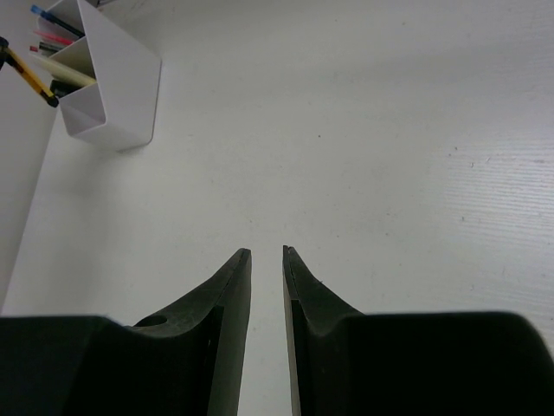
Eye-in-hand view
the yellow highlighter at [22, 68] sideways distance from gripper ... 0.293 meters left
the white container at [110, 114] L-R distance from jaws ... 0.204 meters left
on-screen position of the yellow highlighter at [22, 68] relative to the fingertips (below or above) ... above
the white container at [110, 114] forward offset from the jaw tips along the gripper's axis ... 0.285 meters
